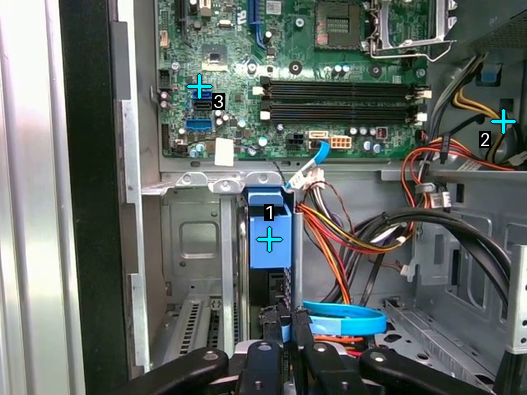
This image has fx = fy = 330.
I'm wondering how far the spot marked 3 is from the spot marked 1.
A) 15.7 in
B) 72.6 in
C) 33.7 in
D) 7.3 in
D) 7.3 in
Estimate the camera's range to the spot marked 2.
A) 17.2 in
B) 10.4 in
B) 10.4 in
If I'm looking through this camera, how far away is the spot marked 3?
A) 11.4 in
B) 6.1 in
A) 11.4 in
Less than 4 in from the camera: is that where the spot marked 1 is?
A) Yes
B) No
B) No
